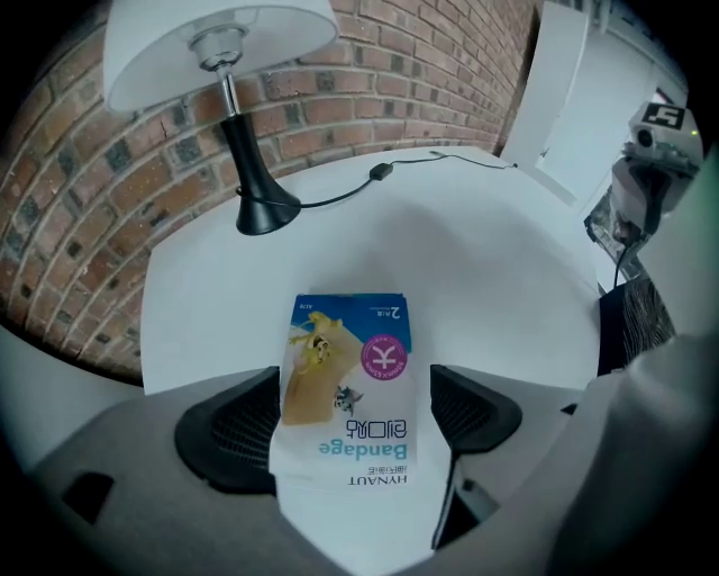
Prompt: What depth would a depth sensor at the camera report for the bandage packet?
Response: ~11.5cm

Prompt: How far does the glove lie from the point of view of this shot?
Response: I can't tell, because I don't see any glove.

